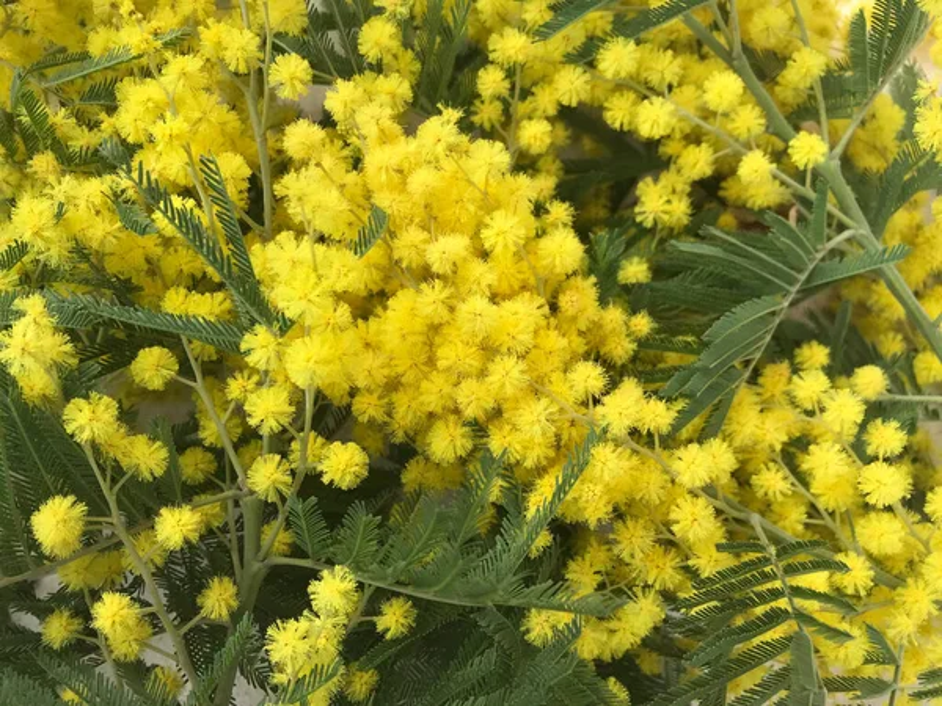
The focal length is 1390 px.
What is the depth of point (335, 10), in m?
0.27
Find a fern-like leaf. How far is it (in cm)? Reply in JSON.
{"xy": [308, 526], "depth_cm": 22.6}
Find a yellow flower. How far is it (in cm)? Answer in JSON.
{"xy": [121, 625], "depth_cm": 21.8}
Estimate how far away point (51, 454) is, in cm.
22.6
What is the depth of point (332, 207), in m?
0.23
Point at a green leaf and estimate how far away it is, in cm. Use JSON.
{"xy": [143, 320], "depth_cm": 22.0}
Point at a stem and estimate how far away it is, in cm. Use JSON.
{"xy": [145, 576], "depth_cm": 22.4}
